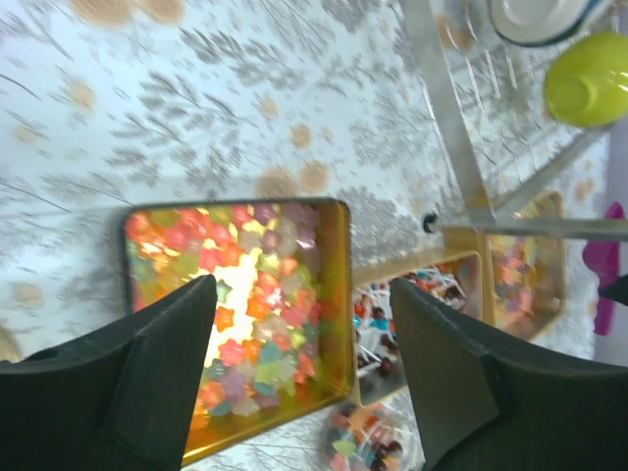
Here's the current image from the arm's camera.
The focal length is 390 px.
Looking at this photo, what's the depth of pixel x=187, y=403? (in metres) Digits only.
0.118
Which of pixel x=242, y=452 and pixel x=45, y=208 is at the greater distance from the camera?
pixel x=242, y=452
How far does the camera sit from pixel x=250, y=116? (in metres) Digits only.
0.313
From where this photo was taken, how far away is pixel x=593, y=37? (in metres) Digits only.
0.442
